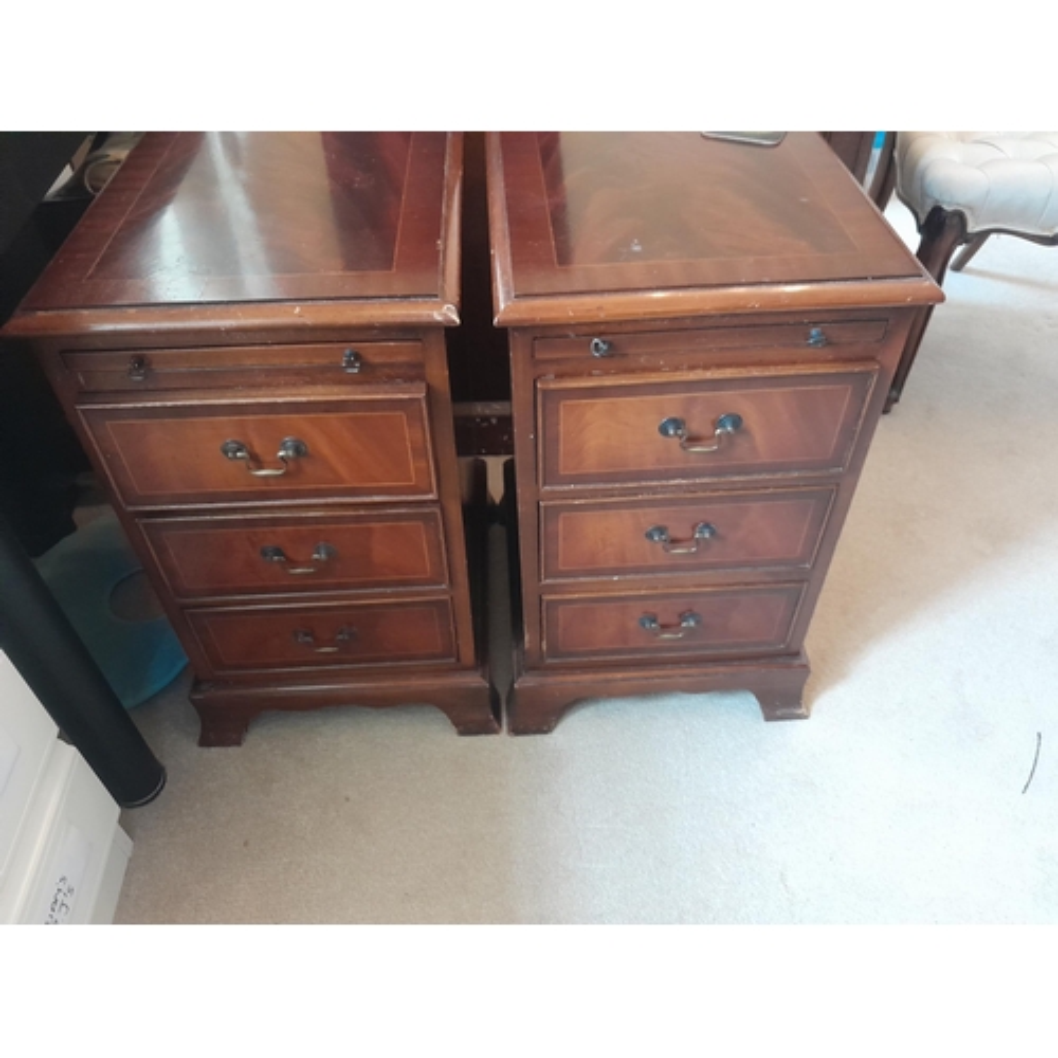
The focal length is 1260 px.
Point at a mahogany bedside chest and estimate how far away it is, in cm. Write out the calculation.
Position in the image: (684, 400)
Edges: (659, 688), (709, 138)
Apparent span = √((709 − 659)² + (688 − 138)²) = 552 px
True span ≈ 65.1 cm
Distance from the camera = focal length × true span ÷ apparent span = 1260 × 65.1 ÷ 552 = 148.6 cm
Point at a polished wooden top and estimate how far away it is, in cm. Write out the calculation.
Position in the image: (684, 229)
Edges: (494, 216), (904, 246)
Apparent span = √((904 − 494)² + (246 − 216)²) = 411 px
True span ≈ 46.5 cm
Distance from the camera = focal length × true span ÷ apparent span = 1260 × 46.5 ÷ 411 = 142.6 cm
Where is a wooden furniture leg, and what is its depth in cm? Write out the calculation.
Position in the image: (936, 265)
Edges: (887, 411), (951, 212)
Apparent span = √((951 − 887)² + (411 − 212)²) = 209 px
True span ≈ 35.8 cm
Distance from the camera = focal length × true span ÷ apparent span = 1260 × 35.8 ÷ 209 = 215.8 cm
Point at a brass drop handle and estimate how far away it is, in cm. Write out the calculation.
Position in the image: (718, 432)
Edges: (661, 434), (741, 428)
Apparent span = √((741 − 661)² + (434 − 428)²) = 80 px
True span ≈ 9.4 cm
Distance from the camera = focal length × true span ÷ apparent span = 1260 × 9.4 ÷ 80 = 148.1 cm
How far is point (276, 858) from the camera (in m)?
1.72
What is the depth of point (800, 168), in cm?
153.4
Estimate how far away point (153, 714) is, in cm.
189.3
